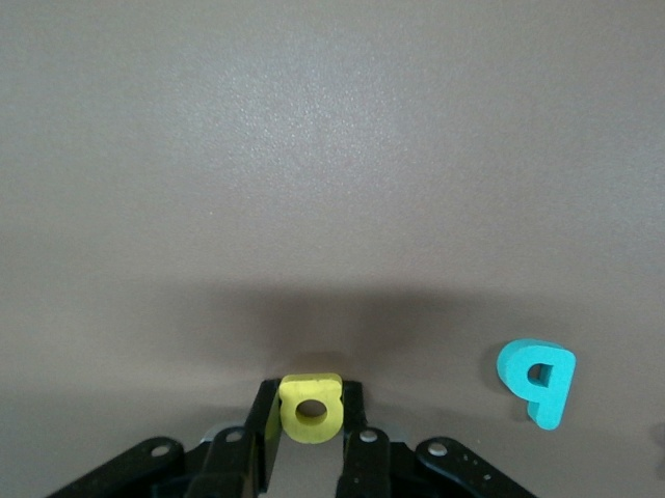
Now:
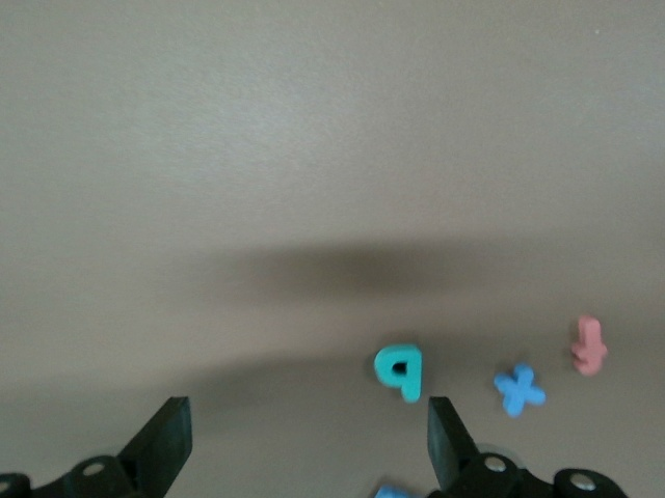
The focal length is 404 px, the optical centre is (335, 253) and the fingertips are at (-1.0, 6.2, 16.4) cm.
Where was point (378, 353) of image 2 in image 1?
[509, 345]
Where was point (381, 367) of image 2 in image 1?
[512, 366]
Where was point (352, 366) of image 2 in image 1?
[460, 357]
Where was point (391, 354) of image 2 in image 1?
[530, 349]
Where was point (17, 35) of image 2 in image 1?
out of view
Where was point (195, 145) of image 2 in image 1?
out of view
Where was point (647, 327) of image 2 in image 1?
out of view
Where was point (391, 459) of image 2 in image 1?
out of view
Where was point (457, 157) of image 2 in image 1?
out of view
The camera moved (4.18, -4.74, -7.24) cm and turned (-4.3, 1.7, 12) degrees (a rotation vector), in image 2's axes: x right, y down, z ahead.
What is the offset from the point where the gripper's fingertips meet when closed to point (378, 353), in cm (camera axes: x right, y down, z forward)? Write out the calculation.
In image 1: (509, 345)
Lens distortion: small
Without the rotation = (509, 345) rotated by (4.3, -1.7, -12) degrees = (505, 277)
Shift in x = 505 − 378 = 127 px
Pixels from centre = 505 − 335 = 170 px
Depth = (focal length × move right − pixels from centre × move ahead) ÷ shift = (404 × 4.18 − 170 × (-7.24)) ÷ 127 = (1688.72 − (-1230.8)) ÷ 127 = 2919.52 ÷ 127 = 23.0 cm
Right of the camera = (x − centre x) × depth ÷ focal length = (378 − 335) × 23.0 ÷ 404 = 2.4 cm
Down from the camera = (y − centre y) × depth ÷ focal length = (353 − 253) × 23.0 ÷ 404 = 5.7 cm
Offset = (right, down, depth) − fingertips = (2.4, 5.7, 23.0) − (-1.0, 6.2, 16.4) = (3.4, -0.5, 6.6) cm
Between the fingers? no
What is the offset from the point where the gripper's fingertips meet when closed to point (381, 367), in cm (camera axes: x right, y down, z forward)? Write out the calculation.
In image 1: (512, 366)
Lens distortion: small
Without the rotation = (512, 366) rotated by (4.3, -1.7, -12) degrees = (511, 296)
Shift in x = 511 − 381 = 130 px
Pixels from centre = 511 − 335 = 176 px
Depth = (focal length × move right − pixels from centre × move ahead) ÷ shift = (404 × 4.18 − 176 × (-7.24)) ÷ 130 = (1688.72 − (-1274.24)) ÷ 130 = 2962.96 ÷ 130 = 22.8 cm
Right of the camera = (x − centre x) × depth ÷ focal length = (381 − 335) × 22.8 ÷ 404 = 2.6 cm
Down from the camera = (y − centre y) × depth ÷ focal length = (367 − 253) × 22.8 ÷ 404 = 6.4 cm
Offset = (right, down, depth) − fingertips = (2.6, 6.4, 22.8) − (-1.0, 6.2, 16.4) = (3.6, 0.2, 6.4) cm
Between the fingers? no
